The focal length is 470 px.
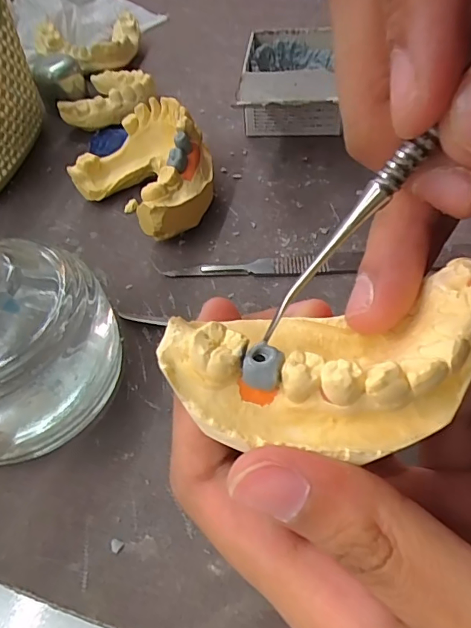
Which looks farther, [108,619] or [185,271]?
[185,271]

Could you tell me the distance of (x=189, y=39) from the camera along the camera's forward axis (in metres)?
0.36

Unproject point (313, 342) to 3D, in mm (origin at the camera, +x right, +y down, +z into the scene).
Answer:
(17, 6, 99)

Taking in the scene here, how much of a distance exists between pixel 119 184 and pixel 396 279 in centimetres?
18.6

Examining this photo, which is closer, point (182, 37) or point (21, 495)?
point (21, 495)

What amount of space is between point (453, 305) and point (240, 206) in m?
0.16

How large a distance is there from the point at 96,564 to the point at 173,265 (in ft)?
0.40

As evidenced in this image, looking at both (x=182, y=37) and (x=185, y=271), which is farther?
(x=182, y=37)

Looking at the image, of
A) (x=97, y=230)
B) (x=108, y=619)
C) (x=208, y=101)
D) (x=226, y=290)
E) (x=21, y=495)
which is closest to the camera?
(x=108, y=619)

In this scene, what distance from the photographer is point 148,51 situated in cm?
34.9

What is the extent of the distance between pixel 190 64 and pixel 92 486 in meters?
0.29

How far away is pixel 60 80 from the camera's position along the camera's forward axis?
0.29m

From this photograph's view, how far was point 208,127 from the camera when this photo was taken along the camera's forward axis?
0.28 m

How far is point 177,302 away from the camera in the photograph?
0.654 feet

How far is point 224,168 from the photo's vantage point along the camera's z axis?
25.4cm

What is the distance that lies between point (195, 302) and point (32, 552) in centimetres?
10.6

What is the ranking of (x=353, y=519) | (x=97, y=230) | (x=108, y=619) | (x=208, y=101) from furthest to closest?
(x=208, y=101)
(x=97, y=230)
(x=108, y=619)
(x=353, y=519)

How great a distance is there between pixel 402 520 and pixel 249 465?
2.8 centimetres

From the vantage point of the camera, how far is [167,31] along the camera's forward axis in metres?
0.37

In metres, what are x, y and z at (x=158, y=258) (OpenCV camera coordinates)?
(-0.036, -0.026, 0.216)

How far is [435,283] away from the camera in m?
0.09

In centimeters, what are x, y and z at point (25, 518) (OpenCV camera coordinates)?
(-6.6, 6.4, 14.6)

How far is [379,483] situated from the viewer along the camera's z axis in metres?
0.08
